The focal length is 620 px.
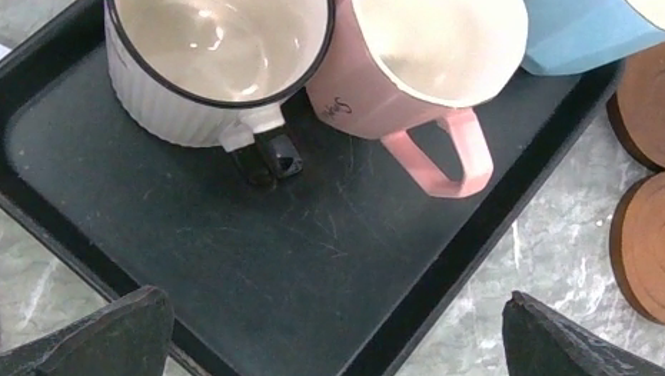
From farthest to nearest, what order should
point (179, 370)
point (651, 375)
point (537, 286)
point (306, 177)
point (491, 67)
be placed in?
1. point (537, 286)
2. point (306, 177)
3. point (179, 370)
4. point (491, 67)
5. point (651, 375)

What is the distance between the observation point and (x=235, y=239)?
0.328 metres

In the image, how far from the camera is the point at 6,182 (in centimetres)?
28.8

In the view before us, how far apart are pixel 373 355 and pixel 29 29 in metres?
0.242

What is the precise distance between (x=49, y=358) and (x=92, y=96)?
24.2 centimetres

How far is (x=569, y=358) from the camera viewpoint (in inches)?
3.90

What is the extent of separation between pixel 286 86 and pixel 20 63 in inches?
5.09

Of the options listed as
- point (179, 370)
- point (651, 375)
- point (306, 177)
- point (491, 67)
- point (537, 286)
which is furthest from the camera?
point (537, 286)

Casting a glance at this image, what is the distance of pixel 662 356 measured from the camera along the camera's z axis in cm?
41.6

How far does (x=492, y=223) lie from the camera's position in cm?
36.2

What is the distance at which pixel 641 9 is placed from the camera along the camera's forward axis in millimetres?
297

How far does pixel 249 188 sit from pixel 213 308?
0.217 ft

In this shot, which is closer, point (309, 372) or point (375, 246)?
point (309, 372)

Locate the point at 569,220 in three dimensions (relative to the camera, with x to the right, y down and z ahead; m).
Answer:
(0.159, 0.022, 0.404)

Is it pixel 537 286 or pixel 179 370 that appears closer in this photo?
pixel 179 370

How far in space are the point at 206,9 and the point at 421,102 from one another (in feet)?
0.389

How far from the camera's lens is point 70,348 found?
0.332 feet

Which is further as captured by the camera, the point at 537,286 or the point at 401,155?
the point at 537,286

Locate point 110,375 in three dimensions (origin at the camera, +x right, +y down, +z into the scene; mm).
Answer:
(-41, 35, 113)

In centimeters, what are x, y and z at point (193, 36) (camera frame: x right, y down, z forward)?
(-6.8, -7.4, 31.3)

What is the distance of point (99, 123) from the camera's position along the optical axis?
12.36 inches

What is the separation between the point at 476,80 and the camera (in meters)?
0.266

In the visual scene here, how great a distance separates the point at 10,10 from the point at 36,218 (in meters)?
0.105
